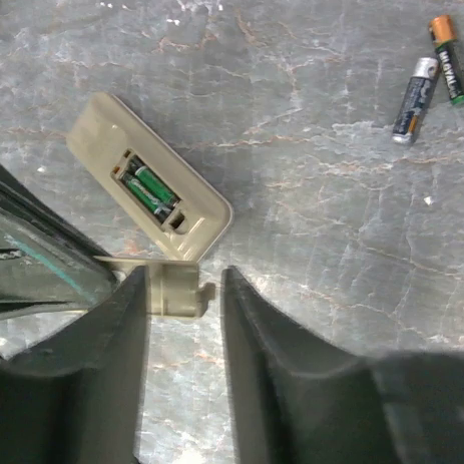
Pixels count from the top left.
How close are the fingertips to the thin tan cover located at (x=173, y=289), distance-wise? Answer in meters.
approximately 0.008 m
